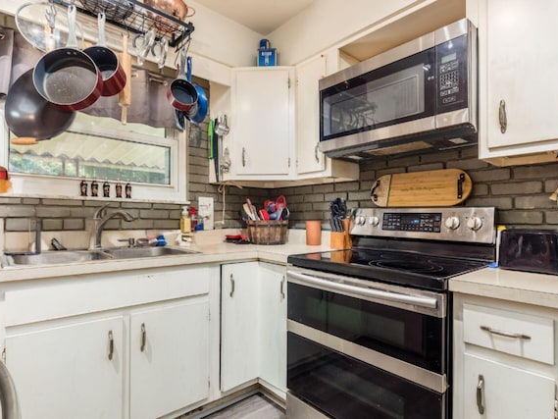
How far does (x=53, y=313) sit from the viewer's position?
4.20 ft

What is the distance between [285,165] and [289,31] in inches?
37.6

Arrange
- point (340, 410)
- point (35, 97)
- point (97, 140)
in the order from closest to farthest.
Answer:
1. point (340, 410)
2. point (35, 97)
3. point (97, 140)

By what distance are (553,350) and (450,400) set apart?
37cm

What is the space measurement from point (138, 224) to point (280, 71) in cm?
140

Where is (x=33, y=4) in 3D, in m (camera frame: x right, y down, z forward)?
(-1.15, -0.96, 1.52)

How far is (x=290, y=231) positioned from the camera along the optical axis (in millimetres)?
2611

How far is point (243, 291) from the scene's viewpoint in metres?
1.87

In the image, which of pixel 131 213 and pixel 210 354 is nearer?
pixel 210 354

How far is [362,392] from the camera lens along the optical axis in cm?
134

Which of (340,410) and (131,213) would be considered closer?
(340,410)

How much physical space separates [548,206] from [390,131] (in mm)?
751

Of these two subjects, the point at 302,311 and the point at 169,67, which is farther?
the point at 169,67

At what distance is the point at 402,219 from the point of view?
1.87 m

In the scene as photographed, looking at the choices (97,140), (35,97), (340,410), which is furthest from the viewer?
(97,140)

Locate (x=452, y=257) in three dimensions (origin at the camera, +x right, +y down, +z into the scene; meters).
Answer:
(0.86, 0.24, 1.65)

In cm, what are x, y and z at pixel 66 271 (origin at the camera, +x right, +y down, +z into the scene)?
(-84, 24, 129)

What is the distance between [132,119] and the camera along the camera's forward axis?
2080mm

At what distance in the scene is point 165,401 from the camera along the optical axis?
62.2 inches

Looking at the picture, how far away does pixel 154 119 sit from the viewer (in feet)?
7.09

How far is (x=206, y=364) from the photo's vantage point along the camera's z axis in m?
1.73

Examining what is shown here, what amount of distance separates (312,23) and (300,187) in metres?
1.14

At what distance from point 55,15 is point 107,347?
1.53m
